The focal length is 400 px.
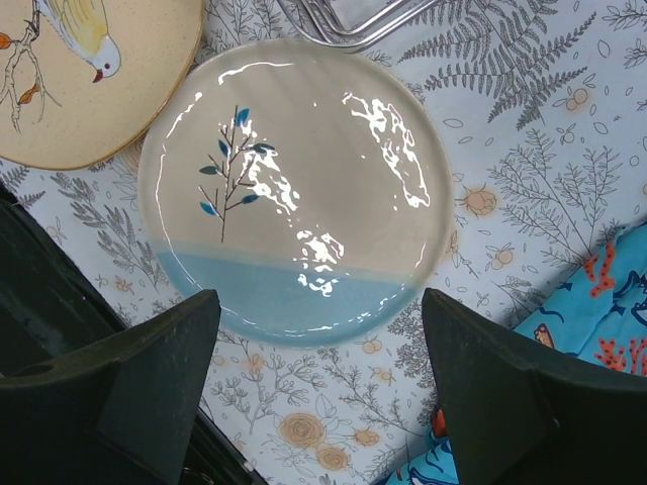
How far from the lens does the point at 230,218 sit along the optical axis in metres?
0.273

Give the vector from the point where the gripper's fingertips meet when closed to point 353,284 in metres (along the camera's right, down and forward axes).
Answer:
(0.022, 0.008, 0.135)

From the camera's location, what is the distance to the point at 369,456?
35.0 centimetres

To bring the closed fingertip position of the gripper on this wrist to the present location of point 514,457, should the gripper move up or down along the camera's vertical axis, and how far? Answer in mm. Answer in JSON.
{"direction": "down", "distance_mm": 23}

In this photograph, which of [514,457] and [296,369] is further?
[296,369]

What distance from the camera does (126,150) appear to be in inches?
10.58

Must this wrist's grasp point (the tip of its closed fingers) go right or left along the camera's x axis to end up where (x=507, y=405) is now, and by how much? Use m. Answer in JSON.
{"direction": "right", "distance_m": 0.039}

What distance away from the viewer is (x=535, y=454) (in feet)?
0.230

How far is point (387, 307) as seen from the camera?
286mm

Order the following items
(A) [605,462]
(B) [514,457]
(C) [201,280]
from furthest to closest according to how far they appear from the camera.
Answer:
(C) [201,280] > (B) [514,457] > (A) [605,462]

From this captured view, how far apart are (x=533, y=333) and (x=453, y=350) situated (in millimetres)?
184

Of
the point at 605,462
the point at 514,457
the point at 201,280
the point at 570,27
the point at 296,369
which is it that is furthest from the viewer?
the point at 296,369

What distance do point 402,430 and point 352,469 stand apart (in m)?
0.064

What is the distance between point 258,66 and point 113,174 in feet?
0.420

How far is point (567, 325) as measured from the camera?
0.835ft

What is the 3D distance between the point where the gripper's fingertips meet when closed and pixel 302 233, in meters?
0.128

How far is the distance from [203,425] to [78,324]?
0.451ft

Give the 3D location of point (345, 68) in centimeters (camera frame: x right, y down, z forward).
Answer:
(1.3, -10.9, 24.0)

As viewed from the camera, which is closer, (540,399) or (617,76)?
(540,399)

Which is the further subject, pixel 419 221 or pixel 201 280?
pixel 201 280

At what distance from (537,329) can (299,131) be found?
204 mm

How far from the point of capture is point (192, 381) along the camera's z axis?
11.9 centimetres

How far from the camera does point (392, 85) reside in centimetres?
24.1

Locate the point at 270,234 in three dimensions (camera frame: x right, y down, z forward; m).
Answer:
(-0.037, -0.008, 0.276)

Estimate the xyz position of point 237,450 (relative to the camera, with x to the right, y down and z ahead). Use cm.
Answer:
(-7.9, 18.6, 36.0)

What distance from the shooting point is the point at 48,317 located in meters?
0.323

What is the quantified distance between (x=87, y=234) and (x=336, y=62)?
218mm
